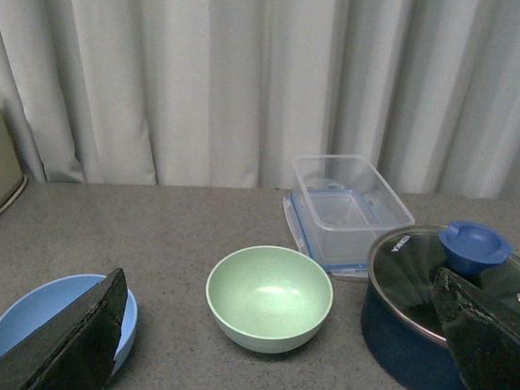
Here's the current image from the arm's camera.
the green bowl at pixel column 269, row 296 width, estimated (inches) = 5.3
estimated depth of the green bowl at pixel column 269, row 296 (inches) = 17.7
